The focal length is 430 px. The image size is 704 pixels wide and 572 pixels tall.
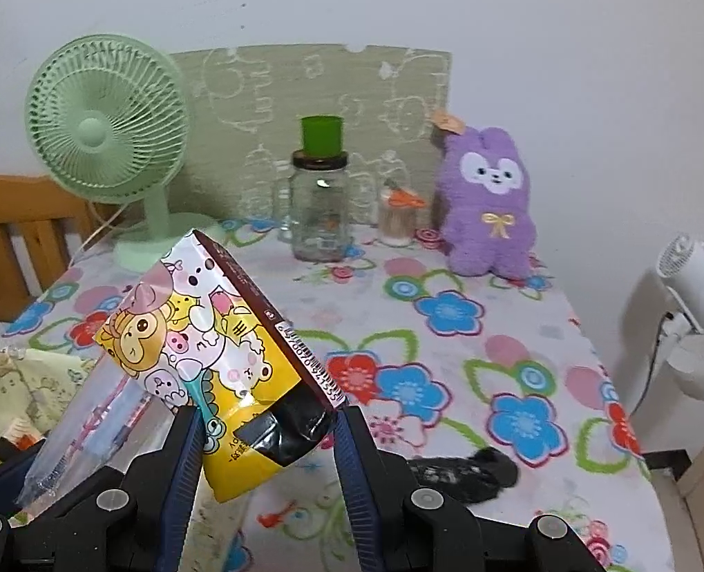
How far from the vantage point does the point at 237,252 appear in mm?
591

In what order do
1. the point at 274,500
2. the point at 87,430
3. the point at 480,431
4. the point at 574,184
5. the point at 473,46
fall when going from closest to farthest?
the point at 87,430, the point at 274,500, the point at 480,431, the point at 473,46, the point at 574,184

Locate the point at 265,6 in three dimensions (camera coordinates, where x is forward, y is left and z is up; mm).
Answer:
(520, 105, 414)

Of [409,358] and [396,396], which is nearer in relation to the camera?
[396,396]

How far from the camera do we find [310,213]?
53.7 centimetres

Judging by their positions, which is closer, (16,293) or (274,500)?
(274,500)

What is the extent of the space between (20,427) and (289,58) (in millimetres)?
579

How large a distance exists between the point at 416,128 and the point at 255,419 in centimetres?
58.9

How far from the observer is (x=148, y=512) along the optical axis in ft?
0.221

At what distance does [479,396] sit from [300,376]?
0.985 ft

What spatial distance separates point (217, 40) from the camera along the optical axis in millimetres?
545

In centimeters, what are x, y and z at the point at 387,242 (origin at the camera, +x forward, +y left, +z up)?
(63.2, -5.4, 6.4)

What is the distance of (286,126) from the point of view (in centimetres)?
61.9

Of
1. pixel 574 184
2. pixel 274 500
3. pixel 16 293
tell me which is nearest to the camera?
pixel 274 500

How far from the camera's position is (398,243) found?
0.630 m

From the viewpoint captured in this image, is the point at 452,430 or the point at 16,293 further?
the point at 16,293

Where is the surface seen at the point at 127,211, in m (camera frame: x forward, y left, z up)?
(0.685, 0.400, 0.141)

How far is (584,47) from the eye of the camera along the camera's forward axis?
20.74 inches

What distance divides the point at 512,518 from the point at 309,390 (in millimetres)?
246

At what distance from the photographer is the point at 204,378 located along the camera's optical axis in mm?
117

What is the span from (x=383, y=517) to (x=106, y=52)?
0.489 metres

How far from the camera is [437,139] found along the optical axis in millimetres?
626

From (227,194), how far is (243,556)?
572mm
